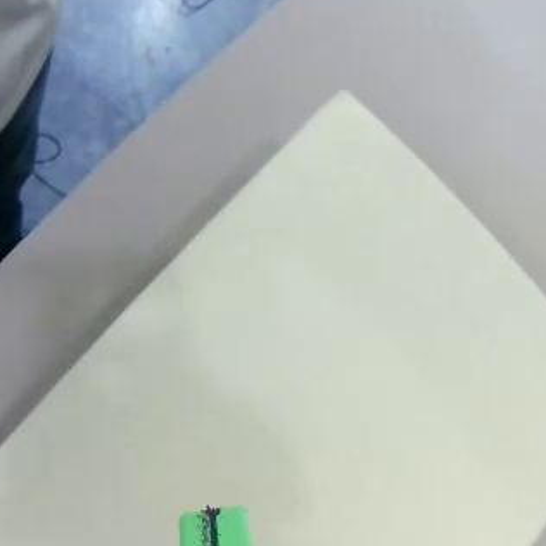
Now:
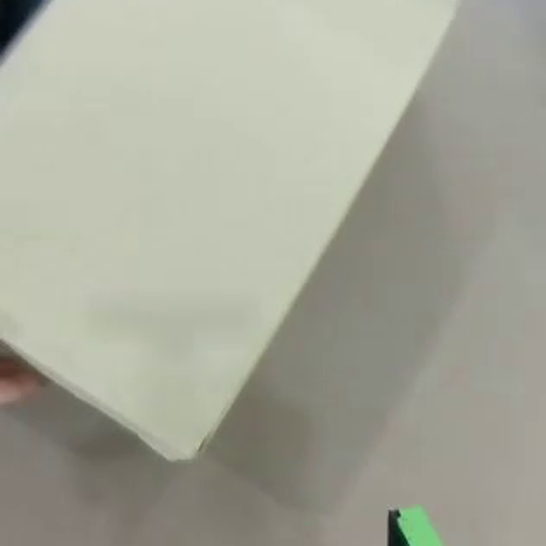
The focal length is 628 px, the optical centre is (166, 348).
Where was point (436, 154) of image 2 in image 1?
hidden
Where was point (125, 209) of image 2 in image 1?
out of view
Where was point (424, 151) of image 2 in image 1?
hidden
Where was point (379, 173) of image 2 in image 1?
hidden
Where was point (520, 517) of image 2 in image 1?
out of view
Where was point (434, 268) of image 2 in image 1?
out of view
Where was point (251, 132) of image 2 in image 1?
out of view
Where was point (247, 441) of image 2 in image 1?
out of view
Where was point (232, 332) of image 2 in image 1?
out of view
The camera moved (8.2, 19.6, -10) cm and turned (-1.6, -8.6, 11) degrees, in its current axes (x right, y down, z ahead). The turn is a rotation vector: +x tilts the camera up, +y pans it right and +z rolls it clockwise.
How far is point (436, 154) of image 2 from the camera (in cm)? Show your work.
Same point in image 1: hidden, so can't triangulate
Estimated depth ≈ 44.4 cm
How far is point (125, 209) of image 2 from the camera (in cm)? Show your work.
Same point in image 1: out of view, so can't triangulate
Estimated depth ≈ 33.1 cm
